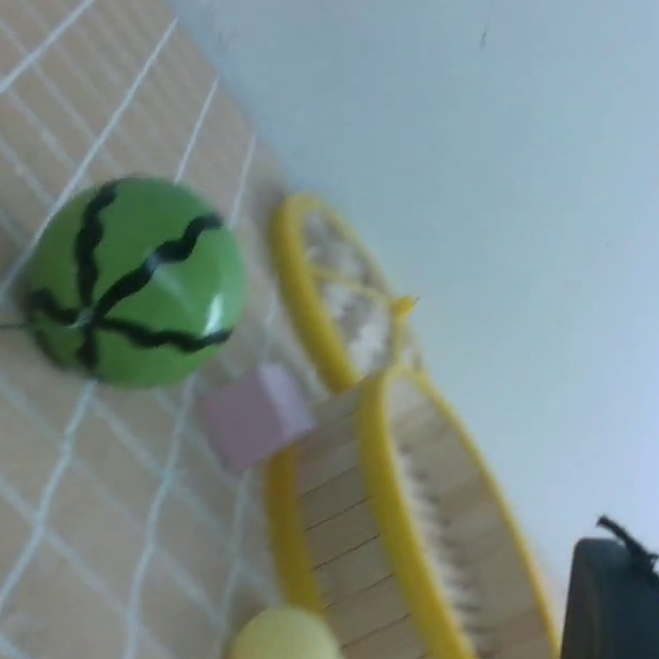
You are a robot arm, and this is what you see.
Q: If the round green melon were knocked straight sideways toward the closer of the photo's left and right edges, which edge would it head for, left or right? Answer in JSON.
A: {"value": "left"}
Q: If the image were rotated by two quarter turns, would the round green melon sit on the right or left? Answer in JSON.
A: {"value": "right"}
